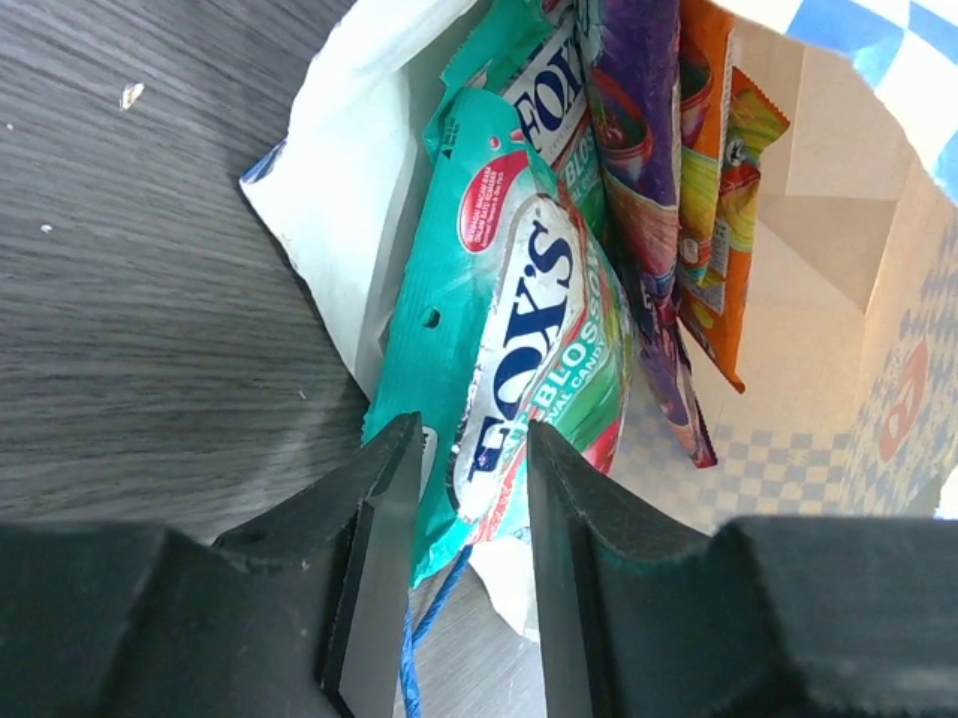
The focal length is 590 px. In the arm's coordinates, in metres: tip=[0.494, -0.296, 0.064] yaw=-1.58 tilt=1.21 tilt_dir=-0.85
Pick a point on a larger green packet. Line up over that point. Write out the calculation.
Larger green packet: pixel (511, 329)
Spot straight below the gripper: (388, 414)
Gap right in the picture ≈ 0.021 m
Gap up in the picture ≈ 0.023 m
Picture right, in the arm's axes = (cos(yaw), sin(yaw)) = (cos(-1.58), sin(-1.58)) = (-0.009, -1.000)
Picture up, in the arm's axes = (-sin(yaw), cos(yaw)) = (1.000, -0.009)
Move = gap right * picture right + gap up * picture up = 0.021 * (-0.009, -1.000) + 0.023 * (1.000, -0.009) = (0.023, -0.021) m
Goal = tip + move = (0.494, -0.296) + (0.023, -0.021) = (0.517, -0.317) m
Distance to move = sqrt(0.023^2 + (-0.021)^2) = 0.031 m
Lined up already (within 0.02 m)? 0.031 >= 0.02, so no
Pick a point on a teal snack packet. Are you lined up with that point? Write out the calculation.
Teal snack packet: pixel (520, 53)
Spot straight below the gripper: (388, 414)
Gap right in the picture ≈ 0.064 m
Gap up in the picture ≈ 0.107 m
Picture right, in the arm's axes = (cos(yaw), sin(yaw)) = (cos(-1.58), sin(-1.58)) = (-0.009, -1.000)
Picture up, in the arm's axes = (-sin(yaw), cos(yaw)) = (1.000, -0.009)
Move = gap right * picture right + gap up * picture up = 0.064 * (-0.009, -1.000) + 0.107 * (1.000, -0.009) = (0.106, -0.065) m
Goal = tip + move = (0.494, -0.296) + (0.106, -0.065) = (0.600, -0.361) m
Distance to move = sqrt(0.106^2 + (-0.065)^2) = 0.124 m
Lined up (within 0.02 m)? 0.124 >= 0.02, so no
